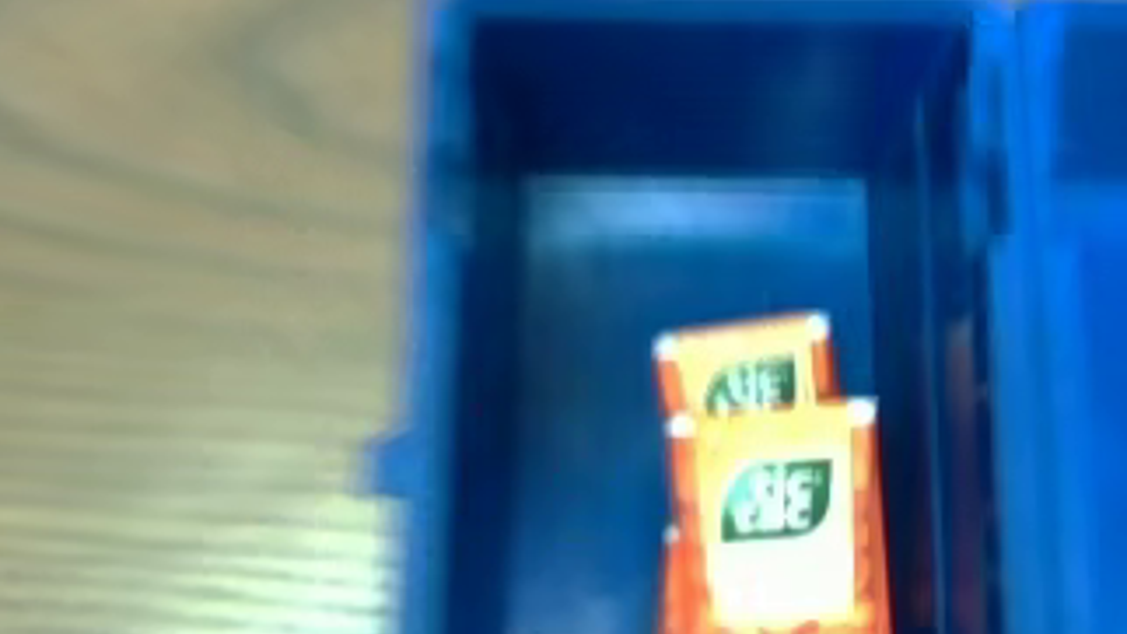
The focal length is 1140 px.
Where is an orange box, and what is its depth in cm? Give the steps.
Location: (757, 362)
Endpoints: (659, 379), (832, 354)
Apparent size = sqrt((832 - 659)^2 + (379 - 354)^2) = 175 px
Actual size ≈ 3.6 cm
Depth = focal length * actual size / apparent size = 1140 * 3.6 / 175 = 23.5 cm
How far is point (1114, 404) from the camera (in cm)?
25.2
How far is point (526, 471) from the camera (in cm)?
25.0
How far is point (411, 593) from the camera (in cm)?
16.8
